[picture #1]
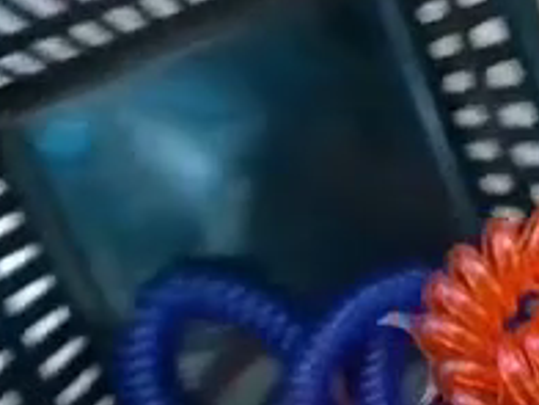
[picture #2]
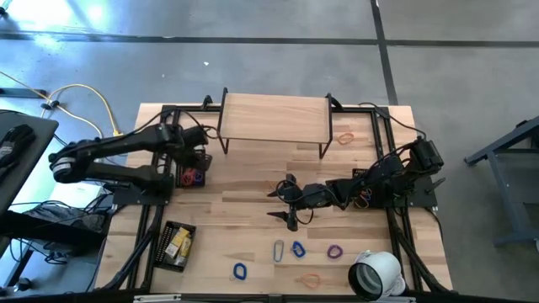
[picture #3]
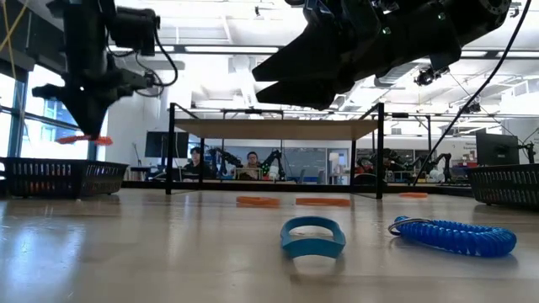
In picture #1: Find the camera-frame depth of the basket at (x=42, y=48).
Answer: 17.1cm
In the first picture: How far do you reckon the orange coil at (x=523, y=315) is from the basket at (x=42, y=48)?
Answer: 10.7cm
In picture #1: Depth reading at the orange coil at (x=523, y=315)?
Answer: 9.9cm
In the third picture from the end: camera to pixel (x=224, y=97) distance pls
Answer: 18.7cm
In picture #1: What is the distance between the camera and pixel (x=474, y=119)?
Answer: 16.8cm
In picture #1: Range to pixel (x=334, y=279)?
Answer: 19.1cm
